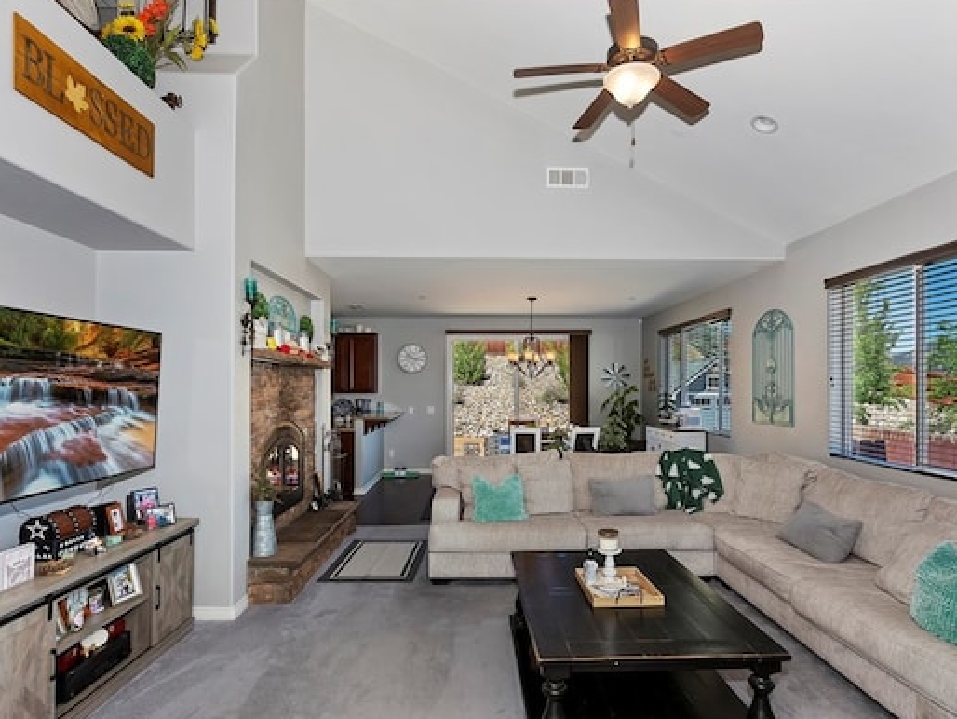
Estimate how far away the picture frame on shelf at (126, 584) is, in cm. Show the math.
Edge pixels: (107, 589), (139, 576)
Actual span ≈ 17.7 cm
Span in the image = sqrt((139 - 107)^2 + (589 - 576)^2) = 35 px
Focal length ≈ 560 px
Distance = focal length * actual span / span in the image = 560 * 17.7 / 35 = 283.2 cm
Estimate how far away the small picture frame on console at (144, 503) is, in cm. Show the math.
Edge pixels: (142, 487), (142, 524)
Actual span ≈ 21.7 cm
Span in the image = 524 - 487 = 37 px
Distance = focal length * actual span / span in the image = 560 * 21.7 / 37 = 328.4 cm
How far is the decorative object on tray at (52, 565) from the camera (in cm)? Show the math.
Edge pixels: (35, 569), (74, 564)
Actual span ≈ 17.6 cm
Span in the image = sqrt((74 - 35)^2 + (569 - 564)^2) = 39 px
Distance = focal length * actual span / span in the image = 560 * 17.6 / 39 = 252.7 cm
